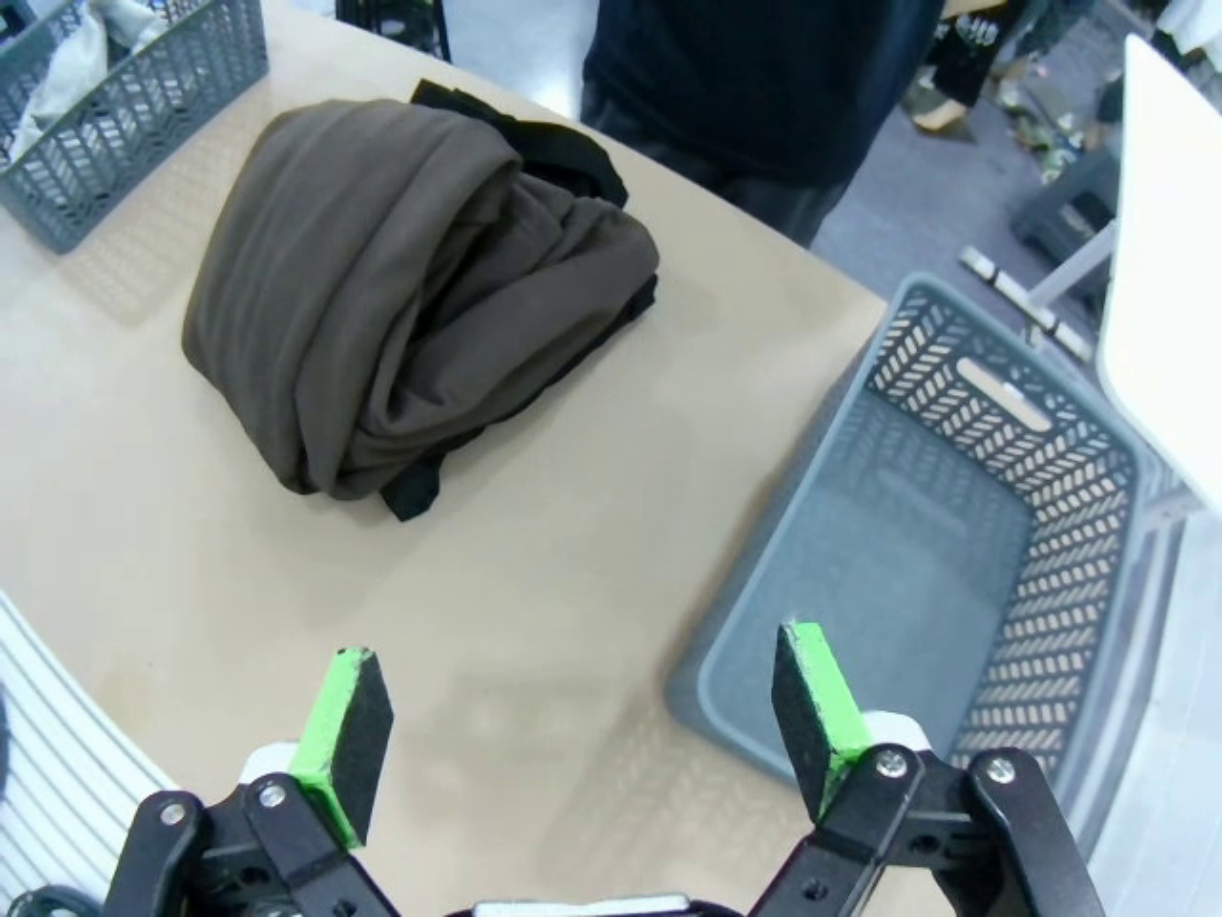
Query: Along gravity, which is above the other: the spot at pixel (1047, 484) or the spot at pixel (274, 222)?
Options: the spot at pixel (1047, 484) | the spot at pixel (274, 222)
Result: the spot at pixel (274, 222)
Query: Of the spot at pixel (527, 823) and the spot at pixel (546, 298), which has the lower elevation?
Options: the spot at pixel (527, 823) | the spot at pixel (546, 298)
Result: the spot at pixel (527, 823)
